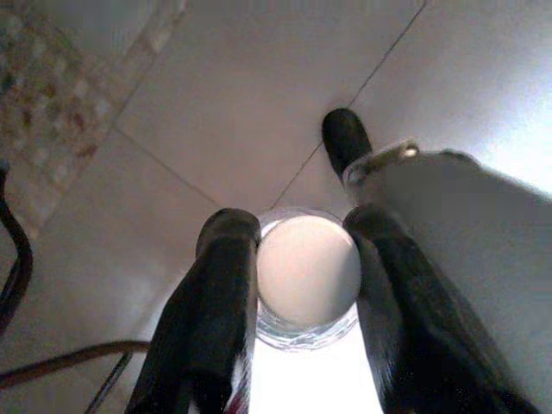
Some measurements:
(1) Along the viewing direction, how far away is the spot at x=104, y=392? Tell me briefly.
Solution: The range from the camera to the spot at x=104, y=392 is 64.3 centimeters.
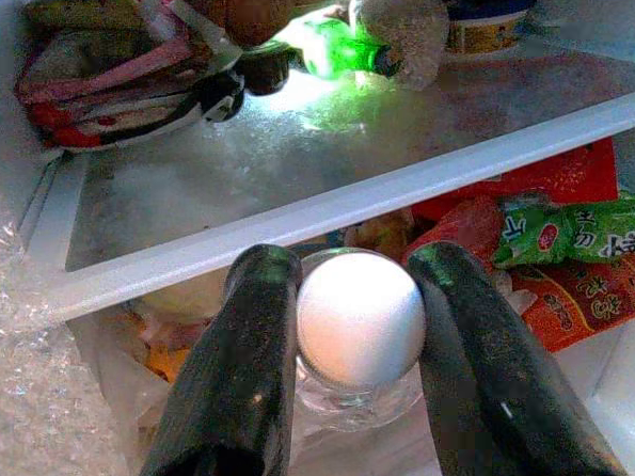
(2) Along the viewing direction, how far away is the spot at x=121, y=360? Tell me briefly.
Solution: The range from the camera to the spot at x=121, y=360 is 32.0 centimeters.
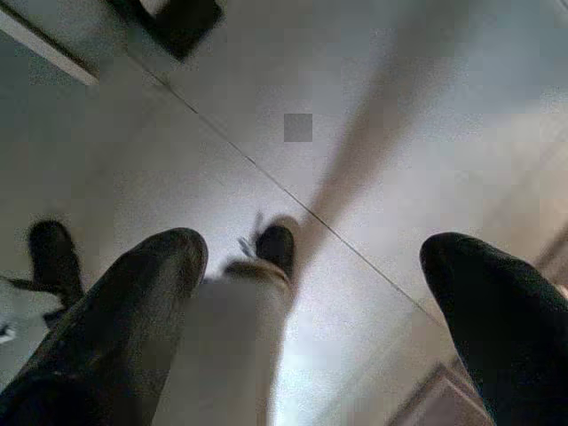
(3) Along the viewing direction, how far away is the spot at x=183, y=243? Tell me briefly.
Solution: The range from the camera to the spot at x=183, y=243 is 9.1 centimeters.
